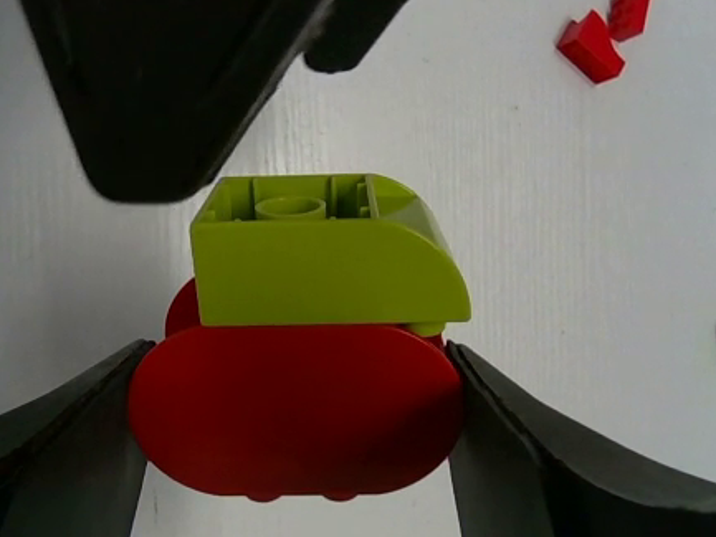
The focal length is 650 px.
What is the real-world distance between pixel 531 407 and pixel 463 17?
25.9cm

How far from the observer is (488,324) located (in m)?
0.324

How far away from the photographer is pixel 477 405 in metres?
0.116

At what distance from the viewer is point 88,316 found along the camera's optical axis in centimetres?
25.3

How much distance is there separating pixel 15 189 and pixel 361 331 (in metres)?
0.190

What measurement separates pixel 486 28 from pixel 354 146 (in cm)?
9.5

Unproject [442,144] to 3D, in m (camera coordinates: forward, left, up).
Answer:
(0.315, -0.040, 0.059)

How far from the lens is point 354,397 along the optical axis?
0.119m

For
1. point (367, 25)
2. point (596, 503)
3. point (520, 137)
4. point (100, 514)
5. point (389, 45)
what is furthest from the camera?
point (520, 137)

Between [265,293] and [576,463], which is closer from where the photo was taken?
[576,463]

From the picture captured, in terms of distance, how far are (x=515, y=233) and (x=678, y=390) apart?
14.2cm

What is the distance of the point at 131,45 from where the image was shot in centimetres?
6.4

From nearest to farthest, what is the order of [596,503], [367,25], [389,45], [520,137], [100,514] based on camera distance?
1. [596,503]
2. [100,514]
3. [367,25]
4. [389,45]
5. [520,137]

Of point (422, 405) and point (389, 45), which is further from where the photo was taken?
point (389, 45)

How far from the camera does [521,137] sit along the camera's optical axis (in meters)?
0.333

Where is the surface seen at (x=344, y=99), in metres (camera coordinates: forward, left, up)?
(0.296, 0.006, 0.076)

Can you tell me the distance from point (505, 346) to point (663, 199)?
131 millimetres

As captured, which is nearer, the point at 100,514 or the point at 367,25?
the point at 100,514

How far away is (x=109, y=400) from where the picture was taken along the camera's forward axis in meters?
0.113

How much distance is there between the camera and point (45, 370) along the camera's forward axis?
9.68 inches

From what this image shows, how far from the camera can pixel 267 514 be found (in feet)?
0.918

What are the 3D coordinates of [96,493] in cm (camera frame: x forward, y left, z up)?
(10.6, 4.4, -3.8)

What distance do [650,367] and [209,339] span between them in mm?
318
